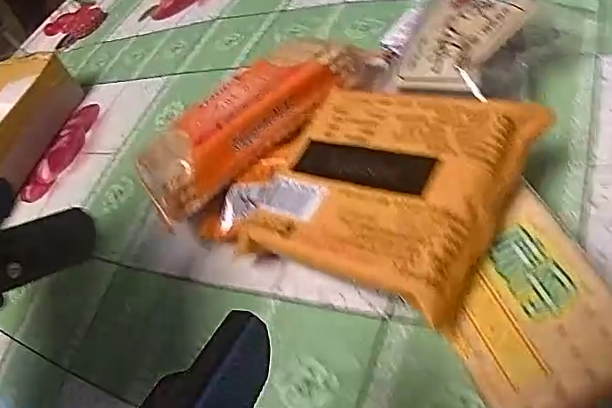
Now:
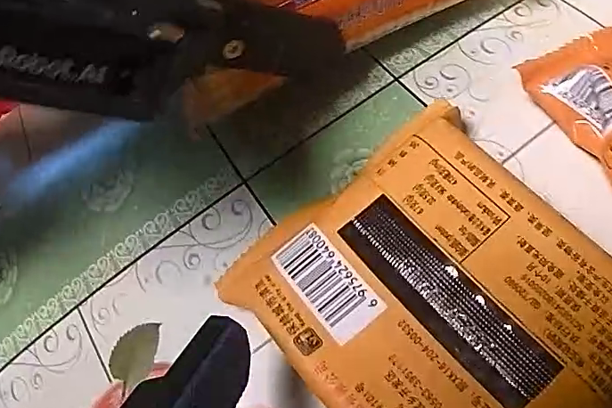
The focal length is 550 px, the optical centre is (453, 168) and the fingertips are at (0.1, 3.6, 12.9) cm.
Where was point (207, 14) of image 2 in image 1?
out of view
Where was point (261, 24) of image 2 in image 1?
[21, 241]
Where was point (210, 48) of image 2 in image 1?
out of view
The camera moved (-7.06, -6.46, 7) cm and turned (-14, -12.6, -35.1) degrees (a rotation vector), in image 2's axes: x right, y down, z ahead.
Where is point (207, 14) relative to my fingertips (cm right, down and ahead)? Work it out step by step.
In image 1: out of view, so can't triangulate
Depth by eye ≈ 11.5 cm
Right of the camera ≈ -5.7 cm
Down from the camera ≈ -3.6 cm
Offset = (right, down, depth) − fingertips = (-5.7, -3.6, 11.5) − (0.1, 3.6, 12.9) = (-5.8, -7.2, -1.4) cm
Would closing now pinch that exact spot? no
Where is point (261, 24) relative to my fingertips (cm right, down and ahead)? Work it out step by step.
In image 1: (21, 241)
Lens distortion: too large to triangulate
Depth by eye ≈ 13.1 cm
Right of the camera ≈ -4.9 cm
Down from the camera ≈ -3.7 cm
Offset = (right, down, depth) − fingertips = (-4.9, -3.7, 13.1) − (0.1, 3.6, 12.9) = (-5.0, -7.3, 0.2) cm
Would closing now pinch that exact spot? no
